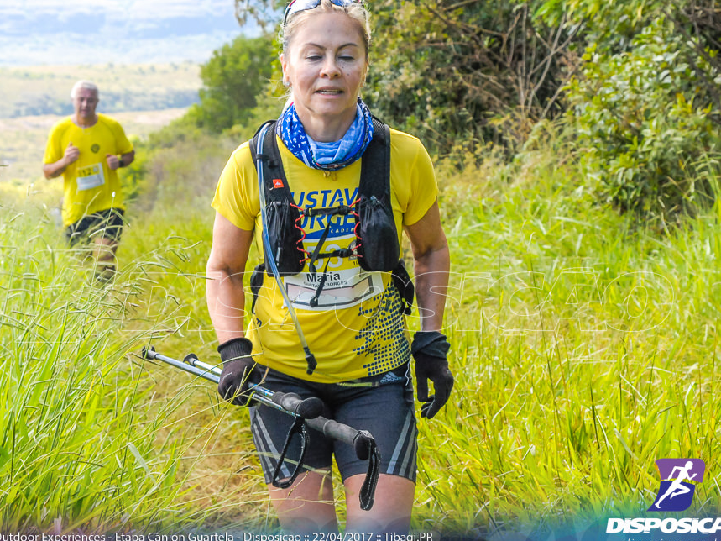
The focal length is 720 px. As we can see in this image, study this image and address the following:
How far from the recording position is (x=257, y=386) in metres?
2.10

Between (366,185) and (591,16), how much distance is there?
4765mm

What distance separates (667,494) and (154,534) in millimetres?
1653

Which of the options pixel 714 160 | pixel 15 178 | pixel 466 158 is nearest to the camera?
pixel 714 160

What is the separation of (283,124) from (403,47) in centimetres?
778

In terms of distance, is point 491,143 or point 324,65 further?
point 491,143

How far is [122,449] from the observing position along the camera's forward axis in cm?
215

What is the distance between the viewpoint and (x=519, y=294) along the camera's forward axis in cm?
461

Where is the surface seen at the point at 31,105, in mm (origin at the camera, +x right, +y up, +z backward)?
(-31457, 15769, -67650)

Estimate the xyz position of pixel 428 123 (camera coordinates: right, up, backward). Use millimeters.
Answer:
(992, 2141, -10524)

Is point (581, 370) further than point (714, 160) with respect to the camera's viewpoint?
No

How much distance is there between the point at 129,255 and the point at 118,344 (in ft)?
16.8

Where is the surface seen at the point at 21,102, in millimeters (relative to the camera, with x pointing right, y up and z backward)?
(-32626, 16192, -68049)

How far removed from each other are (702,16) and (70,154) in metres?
5.06

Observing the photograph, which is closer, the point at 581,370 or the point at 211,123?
the point at 581,370

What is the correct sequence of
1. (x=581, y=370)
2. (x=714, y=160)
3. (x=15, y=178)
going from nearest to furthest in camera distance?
(x=581, y=370) → (x=714, y=160) → (x=15, y=178)

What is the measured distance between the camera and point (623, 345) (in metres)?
2.97

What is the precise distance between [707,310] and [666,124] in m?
1.79

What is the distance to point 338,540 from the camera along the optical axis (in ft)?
7.04

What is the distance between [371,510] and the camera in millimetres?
2061

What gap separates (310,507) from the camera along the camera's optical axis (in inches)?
85.8

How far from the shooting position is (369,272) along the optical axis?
220 cm

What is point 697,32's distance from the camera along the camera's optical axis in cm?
513
